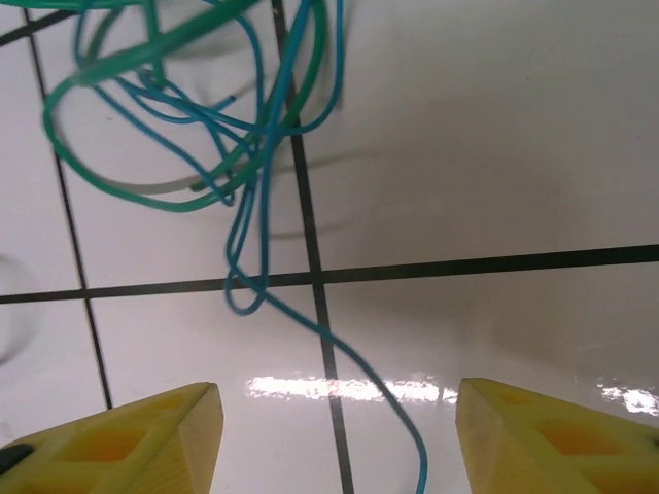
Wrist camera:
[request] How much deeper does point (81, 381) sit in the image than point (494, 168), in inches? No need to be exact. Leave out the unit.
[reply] 3
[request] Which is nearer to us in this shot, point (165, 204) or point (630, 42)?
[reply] point (630, 42)
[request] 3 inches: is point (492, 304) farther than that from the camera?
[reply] yes
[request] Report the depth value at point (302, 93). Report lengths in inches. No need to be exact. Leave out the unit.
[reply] 4
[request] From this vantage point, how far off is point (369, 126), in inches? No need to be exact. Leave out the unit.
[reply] 4
